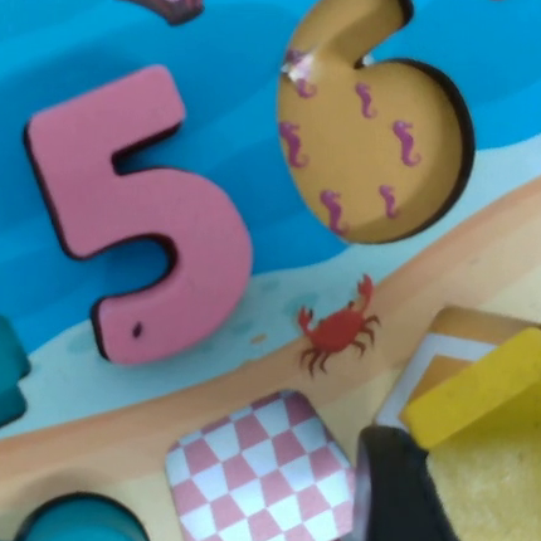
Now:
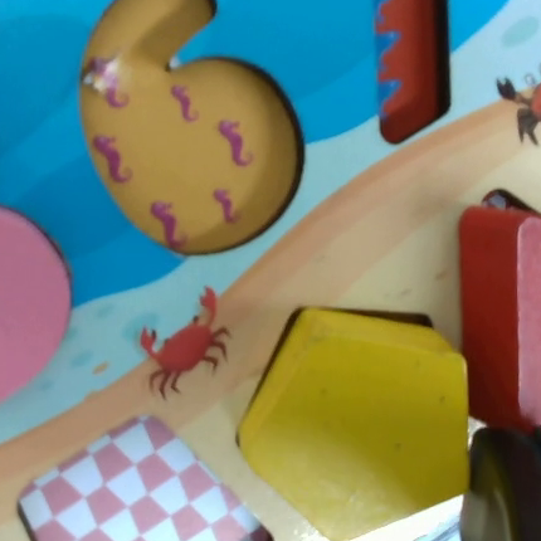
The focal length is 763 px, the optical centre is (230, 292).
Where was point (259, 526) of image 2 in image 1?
hidden
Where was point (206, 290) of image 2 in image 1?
[365, 277]
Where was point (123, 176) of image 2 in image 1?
[301, 162]
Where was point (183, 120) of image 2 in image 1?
[361, 116]
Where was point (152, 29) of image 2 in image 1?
[349, 29]
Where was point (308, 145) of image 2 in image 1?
[478, 152]
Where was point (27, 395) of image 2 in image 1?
[190, 355]
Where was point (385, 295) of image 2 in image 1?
[530, 304]
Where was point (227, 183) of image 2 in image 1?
[393, 180]
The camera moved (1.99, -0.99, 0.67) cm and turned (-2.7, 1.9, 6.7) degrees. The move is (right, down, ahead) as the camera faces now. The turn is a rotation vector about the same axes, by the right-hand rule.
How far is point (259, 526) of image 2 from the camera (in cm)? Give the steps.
In image 1: hidden, so can't triangulate
Estimated depth ≈ 12.7 cm
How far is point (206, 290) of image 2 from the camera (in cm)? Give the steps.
In image 1: (365, 277)
Lens distortion: small
With the camera's turn undone = (365, 277) rotated by (2.7, -1.9, -6.7) degrees = (335, 227)
Disparity in x = 335 − 206 = 129 px
Pixels from centre = 335 − 230 = 105 px
Depth = (focal length × move right − pixels from centre × move ahead) ÷ disparity = (763 × 1.99 − 105 × 0.67) ÷ 129 = (1518.37 − 70.35) ÷ 129 = 1448.02 ÷ 129 = 11.2 cm
